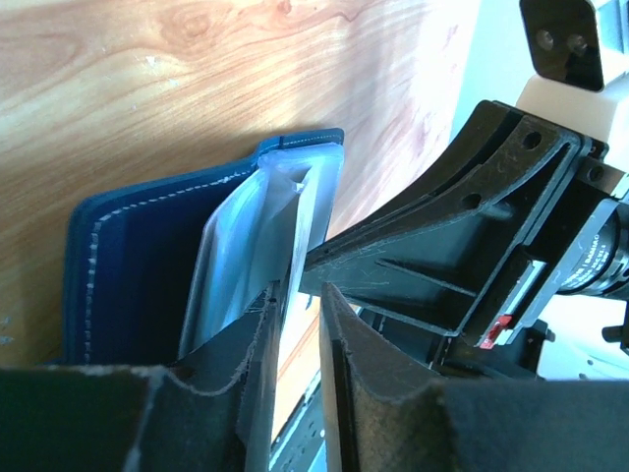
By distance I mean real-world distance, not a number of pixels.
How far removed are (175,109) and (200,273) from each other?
0.05m

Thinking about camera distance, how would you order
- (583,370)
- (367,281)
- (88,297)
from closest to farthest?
(88,297), (367,281), (583,370)

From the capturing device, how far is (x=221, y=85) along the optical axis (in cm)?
13.0

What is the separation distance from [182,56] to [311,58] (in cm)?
7.5

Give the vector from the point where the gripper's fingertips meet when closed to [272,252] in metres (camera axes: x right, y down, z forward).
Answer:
(-0.010, -0.013, 0.002)

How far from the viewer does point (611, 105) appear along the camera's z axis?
17.1 cm

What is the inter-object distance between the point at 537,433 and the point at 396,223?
6.12 inches

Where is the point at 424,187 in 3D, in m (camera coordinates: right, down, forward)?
(0.050, -0.022, 0.194)

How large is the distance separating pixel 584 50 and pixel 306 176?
0.400 feet

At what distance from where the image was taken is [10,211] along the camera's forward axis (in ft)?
0.27

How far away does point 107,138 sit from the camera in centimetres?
9.9

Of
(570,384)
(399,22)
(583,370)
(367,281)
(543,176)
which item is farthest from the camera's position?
(583,370)

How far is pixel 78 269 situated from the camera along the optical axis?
9.9cm

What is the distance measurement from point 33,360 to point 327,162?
12.8cm

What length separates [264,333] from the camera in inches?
3.76

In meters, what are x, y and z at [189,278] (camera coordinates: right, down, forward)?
(-0.040, 0.014, 0.133)

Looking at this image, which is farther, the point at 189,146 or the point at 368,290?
the point at 368,290

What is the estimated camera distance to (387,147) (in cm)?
31.6

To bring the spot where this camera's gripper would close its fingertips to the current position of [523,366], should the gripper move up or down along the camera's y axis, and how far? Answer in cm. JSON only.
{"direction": "down", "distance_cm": 9.1}

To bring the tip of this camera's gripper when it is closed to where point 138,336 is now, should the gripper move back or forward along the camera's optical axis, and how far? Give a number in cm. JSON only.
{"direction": "back", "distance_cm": 2.9}

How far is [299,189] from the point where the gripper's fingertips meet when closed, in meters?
0.04

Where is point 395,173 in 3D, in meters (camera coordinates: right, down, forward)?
(0.068, -0.053, 0.361)

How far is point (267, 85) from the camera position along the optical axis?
0.501ft

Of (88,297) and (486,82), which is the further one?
(486,82)

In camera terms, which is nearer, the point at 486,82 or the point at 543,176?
the point at 543,176

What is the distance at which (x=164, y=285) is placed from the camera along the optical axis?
12.5 centimetres

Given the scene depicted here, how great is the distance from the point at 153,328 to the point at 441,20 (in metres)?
0.34
